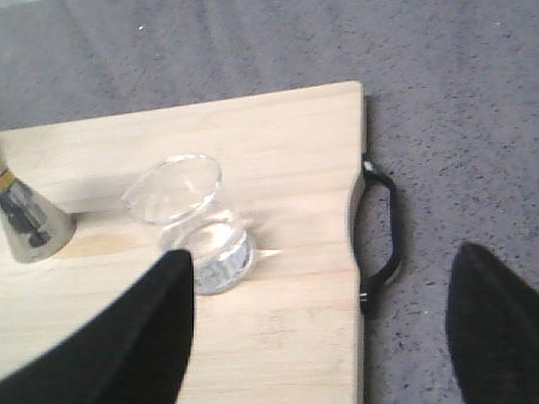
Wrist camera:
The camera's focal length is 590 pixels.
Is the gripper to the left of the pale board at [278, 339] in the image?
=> no
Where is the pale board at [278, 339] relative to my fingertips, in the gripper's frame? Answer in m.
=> 0.023 to the left; 0.119 down; 0.126 forward
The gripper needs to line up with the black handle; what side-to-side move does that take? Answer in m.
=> 0.023 to the right
